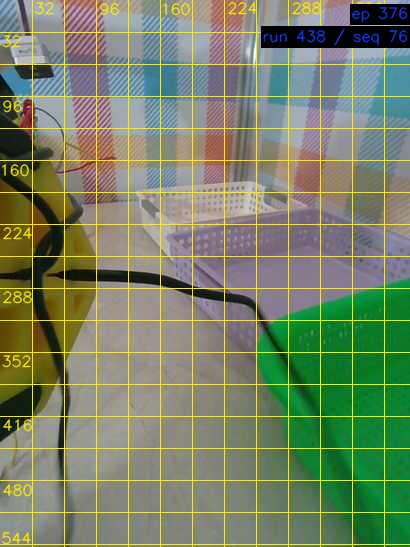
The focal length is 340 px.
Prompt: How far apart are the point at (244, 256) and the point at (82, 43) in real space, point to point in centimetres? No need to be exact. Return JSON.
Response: {"value_cm": 62}

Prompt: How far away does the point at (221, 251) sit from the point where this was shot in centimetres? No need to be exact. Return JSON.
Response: {"value_cm": 57}

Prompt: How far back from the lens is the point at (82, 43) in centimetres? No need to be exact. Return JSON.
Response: {"value_cm": 75}

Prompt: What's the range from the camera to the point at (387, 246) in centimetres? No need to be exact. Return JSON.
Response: {"value_cm": 55}

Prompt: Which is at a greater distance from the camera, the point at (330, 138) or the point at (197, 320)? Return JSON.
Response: {"value": "point at (330, 138)"}

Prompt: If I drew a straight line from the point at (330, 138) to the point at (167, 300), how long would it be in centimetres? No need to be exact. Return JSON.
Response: {"value_cm": 49}

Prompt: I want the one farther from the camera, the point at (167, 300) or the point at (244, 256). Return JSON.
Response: {"value": "point at (244, 256)"}

